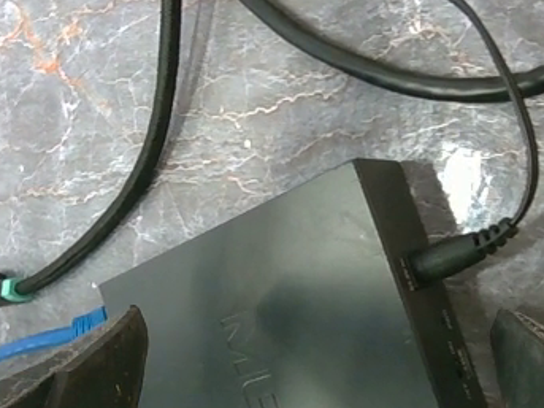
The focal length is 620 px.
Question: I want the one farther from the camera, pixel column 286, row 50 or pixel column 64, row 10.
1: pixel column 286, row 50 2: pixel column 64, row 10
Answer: 2

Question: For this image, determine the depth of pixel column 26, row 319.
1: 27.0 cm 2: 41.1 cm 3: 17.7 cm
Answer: 1

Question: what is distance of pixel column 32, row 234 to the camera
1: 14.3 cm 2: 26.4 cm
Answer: 2

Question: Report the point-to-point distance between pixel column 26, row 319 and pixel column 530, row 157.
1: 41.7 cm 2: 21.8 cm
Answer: 2

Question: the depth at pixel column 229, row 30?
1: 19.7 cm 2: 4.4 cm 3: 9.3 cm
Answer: 1

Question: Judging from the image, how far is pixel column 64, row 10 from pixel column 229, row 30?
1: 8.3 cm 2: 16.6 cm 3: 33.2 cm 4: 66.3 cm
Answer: 1

